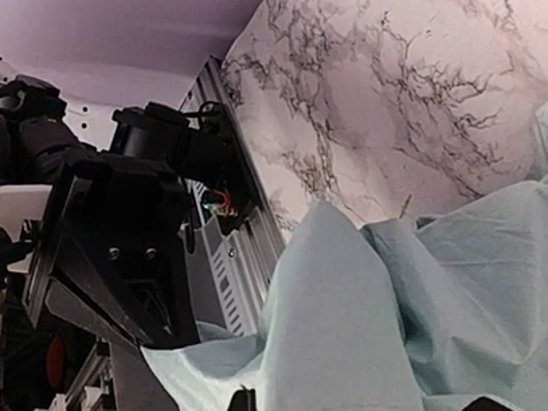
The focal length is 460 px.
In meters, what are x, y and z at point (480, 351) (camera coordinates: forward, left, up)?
(0.144, -0.071, -0.051)

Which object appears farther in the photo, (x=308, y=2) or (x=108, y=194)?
(x=308, y=2)

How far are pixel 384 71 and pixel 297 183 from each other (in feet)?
0.459

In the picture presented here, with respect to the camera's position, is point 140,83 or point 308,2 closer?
point 308,2

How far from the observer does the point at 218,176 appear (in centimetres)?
56.1

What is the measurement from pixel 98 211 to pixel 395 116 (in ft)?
0.840

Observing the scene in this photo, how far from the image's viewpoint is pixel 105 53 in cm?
66.0

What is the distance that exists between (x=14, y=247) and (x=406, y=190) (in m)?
0.273

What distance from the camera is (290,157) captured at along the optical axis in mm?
482

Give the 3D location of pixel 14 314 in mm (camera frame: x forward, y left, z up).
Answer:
(3044, 1934, -851)

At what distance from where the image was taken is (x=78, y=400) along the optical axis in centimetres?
87.5

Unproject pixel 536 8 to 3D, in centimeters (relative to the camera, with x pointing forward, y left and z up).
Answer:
(27.5, -19.0, 13.7)

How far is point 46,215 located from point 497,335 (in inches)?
8.06

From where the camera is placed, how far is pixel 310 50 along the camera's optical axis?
0.494m

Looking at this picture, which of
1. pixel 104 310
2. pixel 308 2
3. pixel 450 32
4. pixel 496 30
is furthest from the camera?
pixel 308 2

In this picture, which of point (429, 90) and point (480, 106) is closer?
point (480, 106)

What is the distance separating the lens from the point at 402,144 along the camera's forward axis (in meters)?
0.360

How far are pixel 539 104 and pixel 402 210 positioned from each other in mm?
131

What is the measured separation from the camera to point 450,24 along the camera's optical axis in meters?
0.339

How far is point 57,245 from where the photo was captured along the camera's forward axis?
0.652 ft

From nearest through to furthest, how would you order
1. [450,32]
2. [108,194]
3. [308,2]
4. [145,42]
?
[108,194], [450,32], [308,2], [145,42]

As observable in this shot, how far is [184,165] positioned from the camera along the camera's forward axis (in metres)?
0.534

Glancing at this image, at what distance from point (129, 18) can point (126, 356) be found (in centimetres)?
54.5
